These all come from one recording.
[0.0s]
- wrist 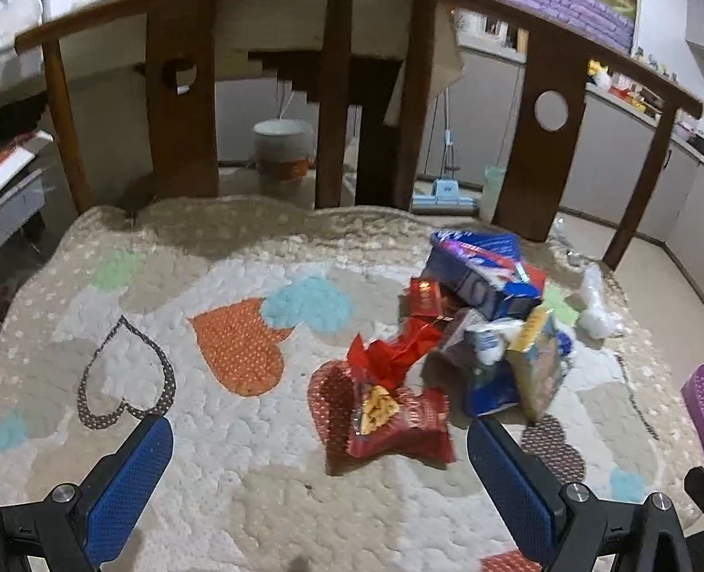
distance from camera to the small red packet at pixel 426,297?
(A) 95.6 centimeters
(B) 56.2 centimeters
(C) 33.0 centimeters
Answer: C
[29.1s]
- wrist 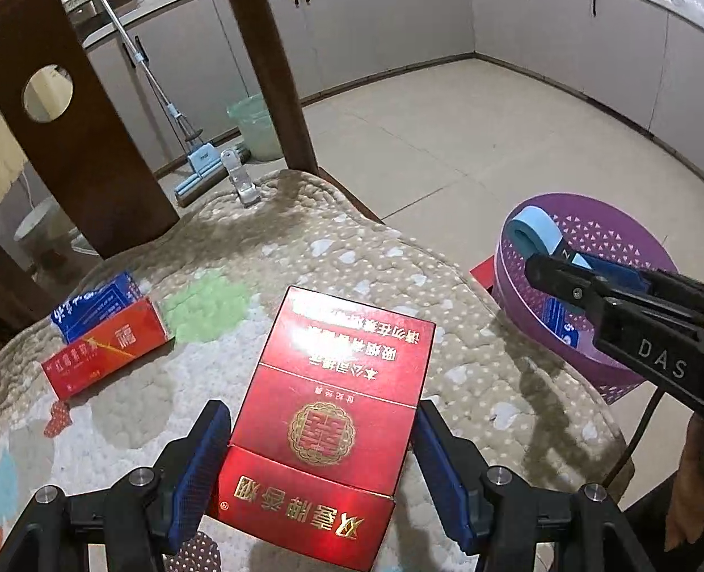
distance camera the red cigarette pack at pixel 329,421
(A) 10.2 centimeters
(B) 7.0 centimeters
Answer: A
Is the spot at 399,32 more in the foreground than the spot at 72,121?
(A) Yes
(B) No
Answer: B
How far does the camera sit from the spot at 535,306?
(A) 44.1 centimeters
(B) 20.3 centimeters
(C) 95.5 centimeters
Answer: A
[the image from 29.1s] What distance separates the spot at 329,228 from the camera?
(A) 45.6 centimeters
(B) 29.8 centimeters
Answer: B
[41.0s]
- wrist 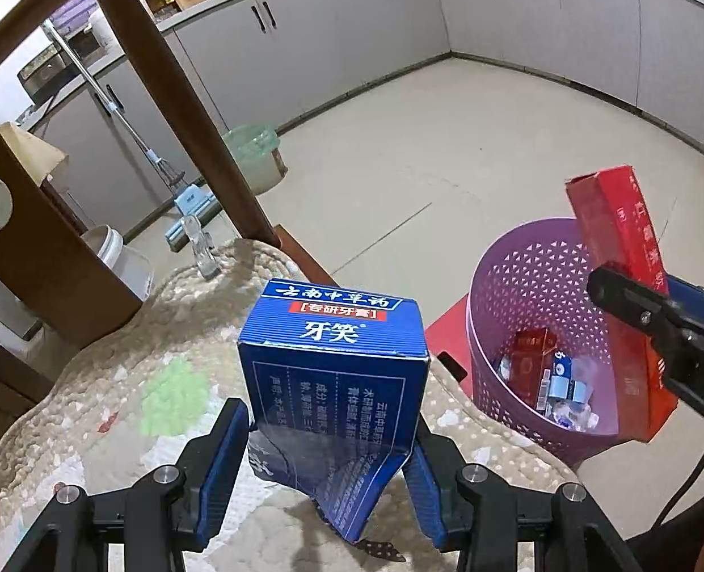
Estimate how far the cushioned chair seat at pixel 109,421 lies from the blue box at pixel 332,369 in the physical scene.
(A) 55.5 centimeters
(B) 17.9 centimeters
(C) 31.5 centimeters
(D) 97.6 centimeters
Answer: C
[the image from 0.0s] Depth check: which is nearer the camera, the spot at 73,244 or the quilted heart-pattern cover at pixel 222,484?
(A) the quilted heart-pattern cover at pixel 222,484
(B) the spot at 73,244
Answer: A
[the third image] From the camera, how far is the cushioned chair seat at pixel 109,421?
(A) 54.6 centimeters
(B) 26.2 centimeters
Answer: B
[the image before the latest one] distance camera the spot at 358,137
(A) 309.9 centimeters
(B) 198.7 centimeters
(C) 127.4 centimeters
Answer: C
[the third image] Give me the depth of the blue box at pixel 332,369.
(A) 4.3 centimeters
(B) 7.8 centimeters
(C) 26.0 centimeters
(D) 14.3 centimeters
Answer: B
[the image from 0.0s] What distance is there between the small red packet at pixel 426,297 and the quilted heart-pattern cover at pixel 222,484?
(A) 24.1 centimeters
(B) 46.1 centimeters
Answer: A
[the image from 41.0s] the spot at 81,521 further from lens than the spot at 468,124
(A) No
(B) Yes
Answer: A
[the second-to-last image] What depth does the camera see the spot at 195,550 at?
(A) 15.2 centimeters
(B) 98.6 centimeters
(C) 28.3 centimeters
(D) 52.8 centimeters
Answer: A
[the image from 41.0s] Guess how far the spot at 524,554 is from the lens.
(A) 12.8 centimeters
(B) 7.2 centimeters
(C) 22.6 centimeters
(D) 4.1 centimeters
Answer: A
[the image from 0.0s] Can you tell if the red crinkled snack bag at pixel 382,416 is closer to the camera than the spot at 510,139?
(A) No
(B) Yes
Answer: B
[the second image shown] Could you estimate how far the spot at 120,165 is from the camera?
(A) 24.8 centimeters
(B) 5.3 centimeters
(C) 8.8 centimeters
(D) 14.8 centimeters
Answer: A
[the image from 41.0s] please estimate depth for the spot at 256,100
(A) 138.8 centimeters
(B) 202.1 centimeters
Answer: A
